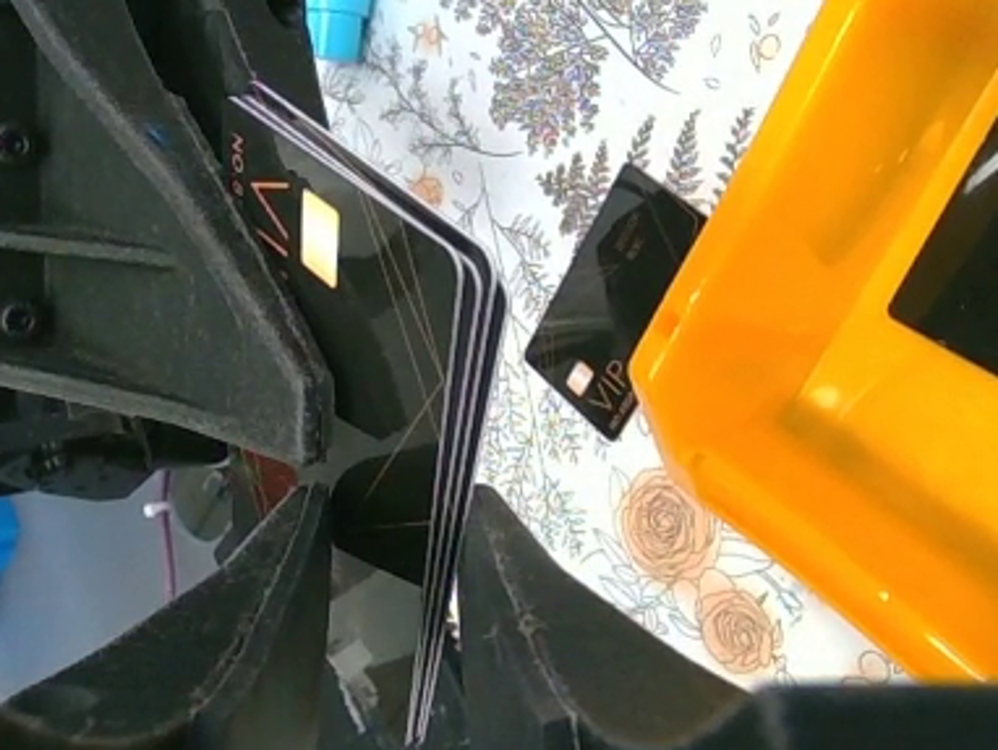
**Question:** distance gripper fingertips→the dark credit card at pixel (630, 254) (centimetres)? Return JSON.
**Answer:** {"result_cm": 23.4}

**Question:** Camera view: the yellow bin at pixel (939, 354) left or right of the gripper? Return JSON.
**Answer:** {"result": "right"}

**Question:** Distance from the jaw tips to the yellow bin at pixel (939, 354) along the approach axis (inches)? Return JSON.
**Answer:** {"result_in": 4.1}

